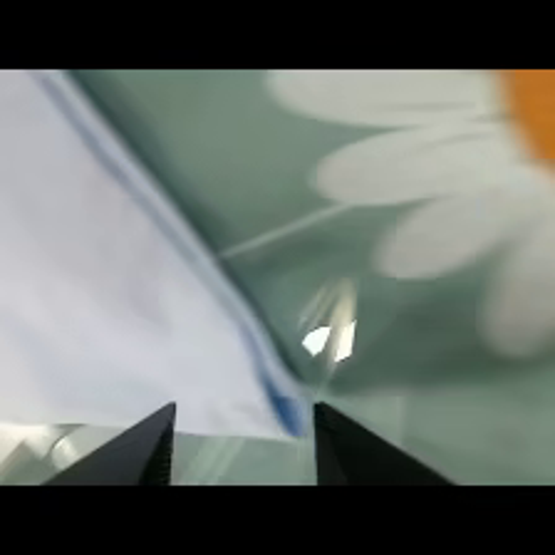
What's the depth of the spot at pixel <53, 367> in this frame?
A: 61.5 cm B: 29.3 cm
B
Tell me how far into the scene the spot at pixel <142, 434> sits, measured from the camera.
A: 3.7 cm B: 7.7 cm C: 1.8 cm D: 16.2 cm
D
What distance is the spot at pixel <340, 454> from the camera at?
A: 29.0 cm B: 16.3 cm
B
